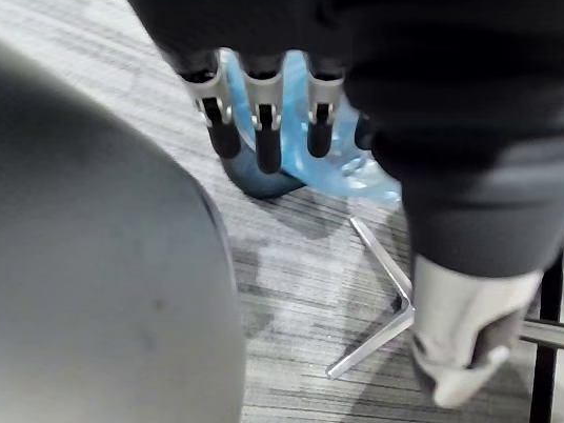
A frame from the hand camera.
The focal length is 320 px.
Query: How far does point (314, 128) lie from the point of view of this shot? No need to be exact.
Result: roughly 16 centimetres
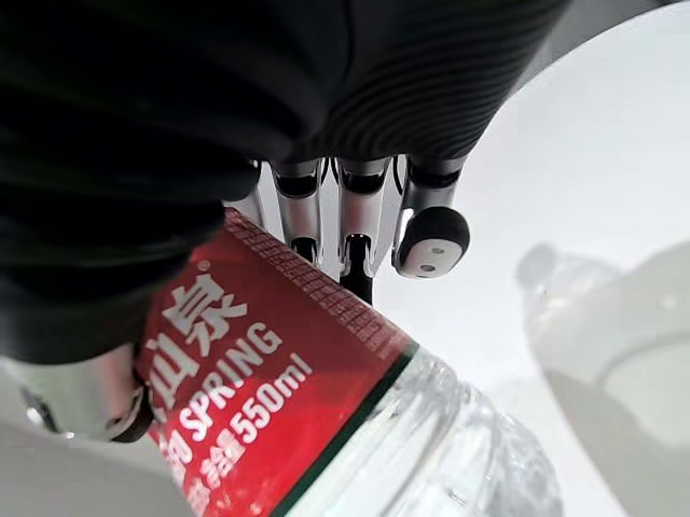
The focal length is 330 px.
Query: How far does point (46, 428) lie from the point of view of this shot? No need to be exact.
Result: roughly 7 centimetres
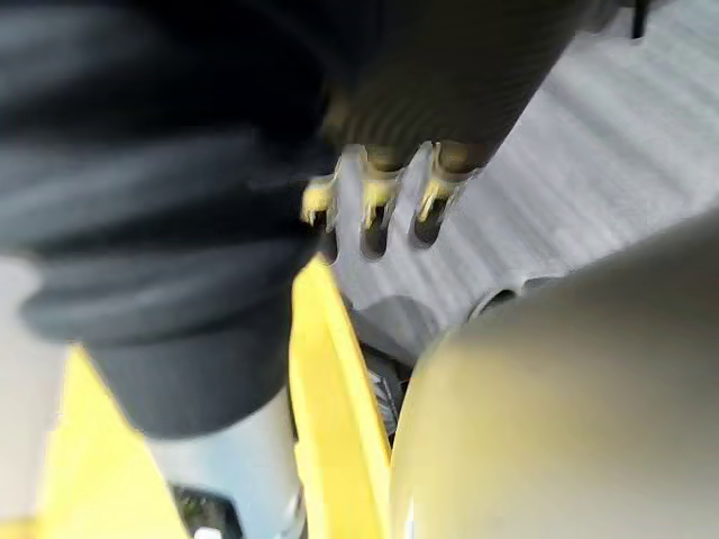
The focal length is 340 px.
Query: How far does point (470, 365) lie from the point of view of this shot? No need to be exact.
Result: roughly 10 centimetres
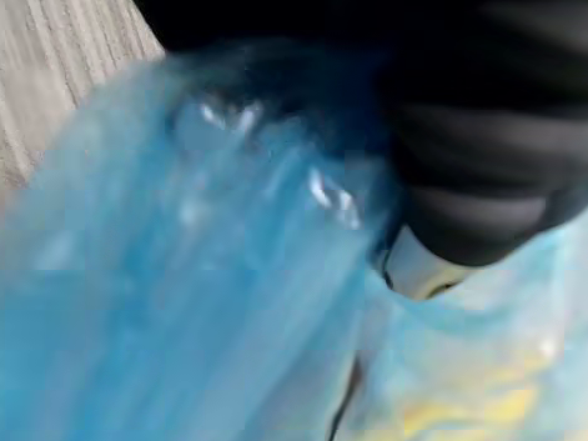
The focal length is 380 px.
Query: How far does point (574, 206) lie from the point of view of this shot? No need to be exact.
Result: roughly 7 centimetres
